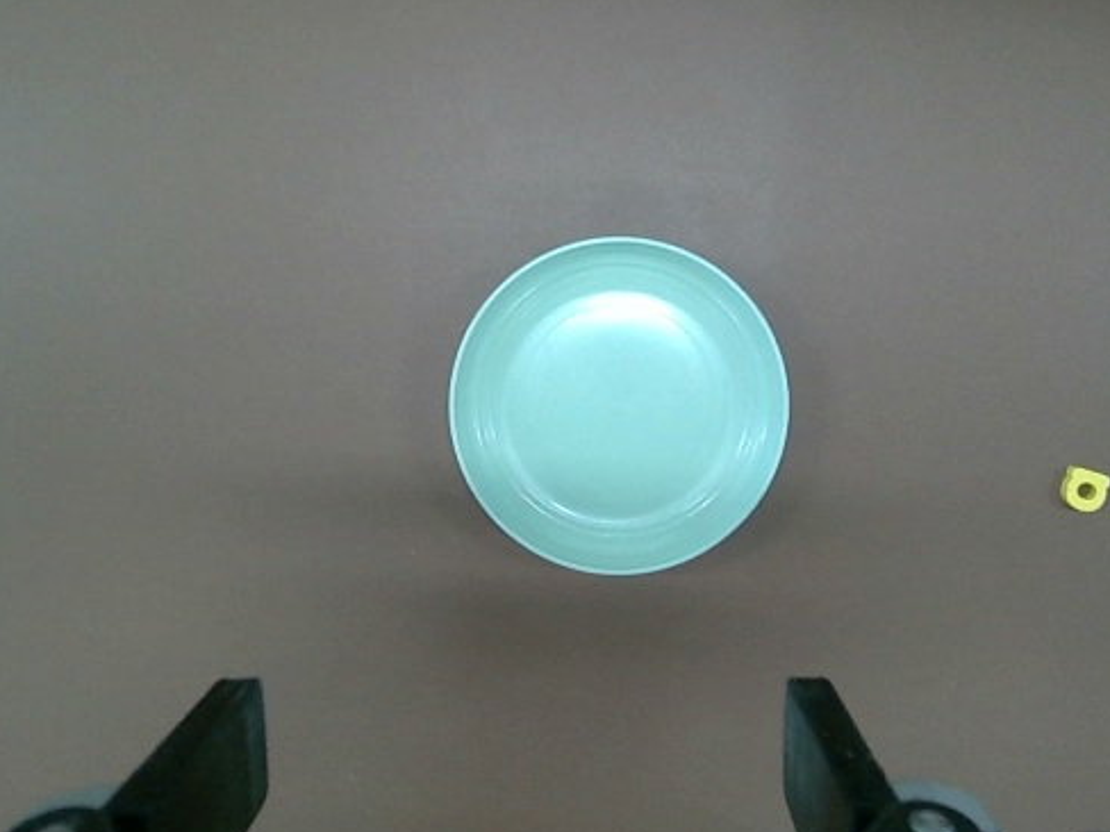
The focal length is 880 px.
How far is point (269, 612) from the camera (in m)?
0.553
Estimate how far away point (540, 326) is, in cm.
53.1
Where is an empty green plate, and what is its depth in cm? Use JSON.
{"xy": [619, 408], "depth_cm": 53.4}
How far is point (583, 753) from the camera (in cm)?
55.1
